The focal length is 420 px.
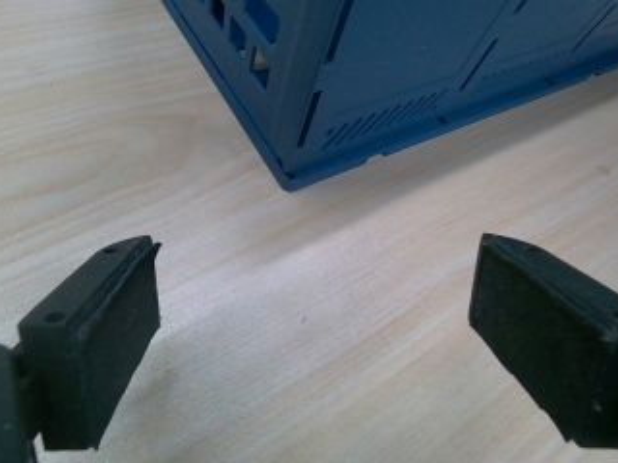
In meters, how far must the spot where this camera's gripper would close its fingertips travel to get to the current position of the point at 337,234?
0.05

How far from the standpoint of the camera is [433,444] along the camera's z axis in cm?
13.1

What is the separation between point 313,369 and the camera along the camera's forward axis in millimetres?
133

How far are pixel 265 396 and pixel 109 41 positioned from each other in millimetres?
164

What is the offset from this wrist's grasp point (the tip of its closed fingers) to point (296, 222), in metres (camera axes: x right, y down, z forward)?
(-0.005, -0.011, 0.044)

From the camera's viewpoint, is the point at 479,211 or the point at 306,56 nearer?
the point at 306,56

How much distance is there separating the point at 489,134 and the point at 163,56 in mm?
158

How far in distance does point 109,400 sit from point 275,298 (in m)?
0.07

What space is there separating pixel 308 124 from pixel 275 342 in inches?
2.83

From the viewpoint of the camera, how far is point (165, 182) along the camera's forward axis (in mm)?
152

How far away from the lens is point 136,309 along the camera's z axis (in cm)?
8.2

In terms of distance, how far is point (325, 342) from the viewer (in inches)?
5.45

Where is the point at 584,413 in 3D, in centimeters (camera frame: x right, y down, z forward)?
(4.1, 2.8, 6.7)

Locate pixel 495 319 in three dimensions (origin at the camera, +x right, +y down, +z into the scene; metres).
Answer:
(0.038, 0.018, 0.089)

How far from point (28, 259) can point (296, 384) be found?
0.308 feet

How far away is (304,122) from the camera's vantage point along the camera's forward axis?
13.6 centimetres

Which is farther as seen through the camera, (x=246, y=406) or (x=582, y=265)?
(x=582, y=265)

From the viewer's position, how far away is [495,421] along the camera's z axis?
14.0 centimetres

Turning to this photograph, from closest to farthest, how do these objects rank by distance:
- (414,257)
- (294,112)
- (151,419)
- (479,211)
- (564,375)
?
(564,375) → (151,419) → (294,112) → (414,257) → (479,211)

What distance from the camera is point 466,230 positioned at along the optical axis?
0.18m

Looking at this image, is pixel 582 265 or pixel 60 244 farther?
pixel 582 265

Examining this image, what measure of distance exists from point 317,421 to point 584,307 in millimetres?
84

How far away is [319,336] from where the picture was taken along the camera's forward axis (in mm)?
139

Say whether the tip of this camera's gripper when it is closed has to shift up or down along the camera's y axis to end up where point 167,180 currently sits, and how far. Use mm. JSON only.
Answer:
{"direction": "up", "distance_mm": 27}

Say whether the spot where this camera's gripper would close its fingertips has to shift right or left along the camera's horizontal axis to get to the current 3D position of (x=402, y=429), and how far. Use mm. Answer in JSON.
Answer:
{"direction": "right", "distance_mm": 28}

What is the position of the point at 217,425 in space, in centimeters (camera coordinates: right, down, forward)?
(-2.7, 5.6, 11.8)

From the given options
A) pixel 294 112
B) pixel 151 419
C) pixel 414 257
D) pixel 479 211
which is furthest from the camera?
pixel 479 211
